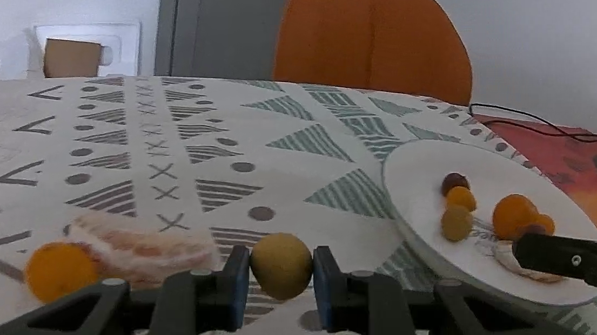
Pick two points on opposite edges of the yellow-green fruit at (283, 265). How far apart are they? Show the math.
Actual span ≈ 2.4 cm
Edges: (268, 234), (297, 295)
Span in pixels = √((297 - 268)² + (295 - 234)²) = 68 px
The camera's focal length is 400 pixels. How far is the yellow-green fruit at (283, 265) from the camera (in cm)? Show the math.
Depth = focal length · actual span / span in pixels = 400 · 2.4 / 68 = 14.1 cm
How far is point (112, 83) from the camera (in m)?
0.423
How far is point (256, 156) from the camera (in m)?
0.334
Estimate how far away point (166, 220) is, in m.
0.252
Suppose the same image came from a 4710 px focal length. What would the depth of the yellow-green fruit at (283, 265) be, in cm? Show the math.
Depth = focal length · actual span / span in pixels = 4710 · 2.4 / 68 = 166.2 cm
